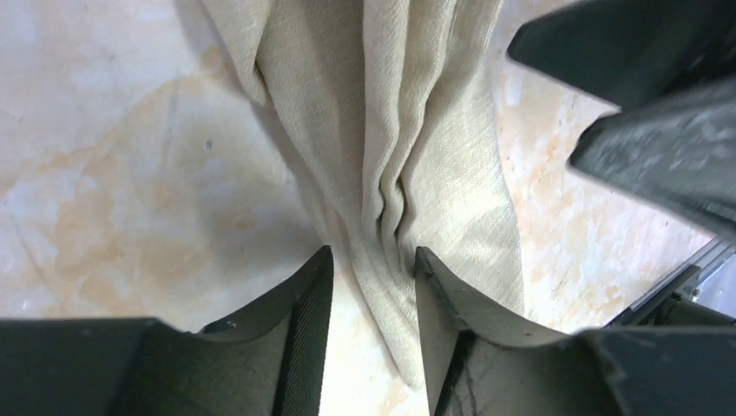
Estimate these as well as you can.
How far forward along the gripper's axis does the beige napkin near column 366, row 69 sit relative to the gripper's fingertips? Report lengths in inches.
1.2 inches
